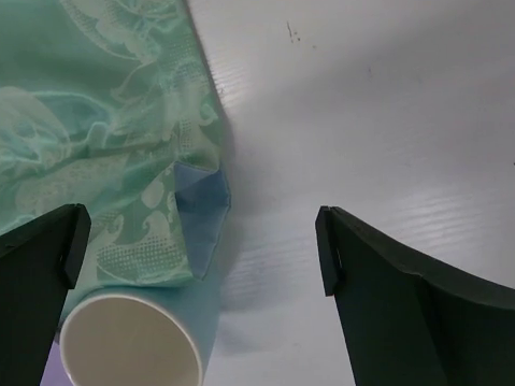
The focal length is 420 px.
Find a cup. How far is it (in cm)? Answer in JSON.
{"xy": [134, 344], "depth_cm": 26.1}
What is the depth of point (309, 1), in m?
0.255
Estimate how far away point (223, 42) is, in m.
0.271
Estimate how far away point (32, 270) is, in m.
0.113
